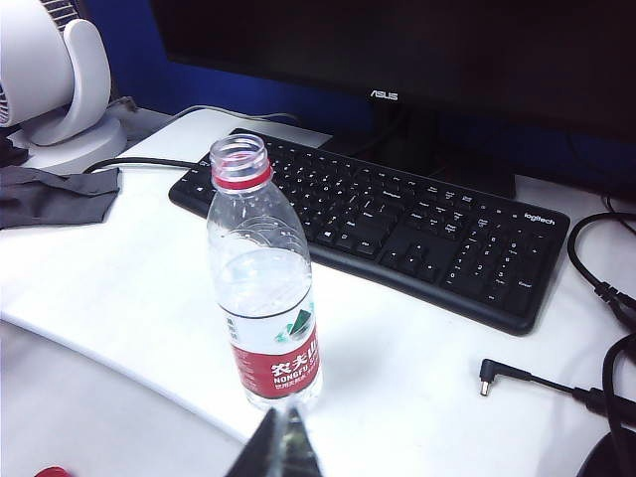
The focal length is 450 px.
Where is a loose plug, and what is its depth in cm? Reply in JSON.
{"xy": [486, 376], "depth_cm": 36.0}
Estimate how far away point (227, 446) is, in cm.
37.7
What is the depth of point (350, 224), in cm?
48.8
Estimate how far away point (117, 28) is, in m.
0.803
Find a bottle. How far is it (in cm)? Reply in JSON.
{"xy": [263, 298], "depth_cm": 26.6}
